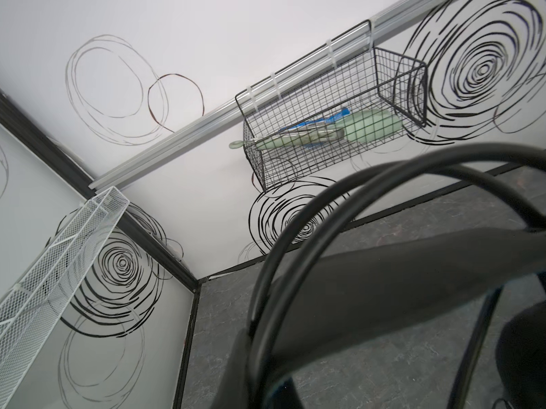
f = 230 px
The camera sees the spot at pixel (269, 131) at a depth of 49.3cm.
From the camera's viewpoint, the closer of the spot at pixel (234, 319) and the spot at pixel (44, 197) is the spot at pixel (44, 197).
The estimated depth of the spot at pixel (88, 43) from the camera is 40.3cm.
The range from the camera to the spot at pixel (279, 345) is 6.7cm.
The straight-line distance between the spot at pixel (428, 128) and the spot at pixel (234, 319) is 65.8cm.
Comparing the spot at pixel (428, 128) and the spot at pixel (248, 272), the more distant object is the spot at pixel (248, 272).
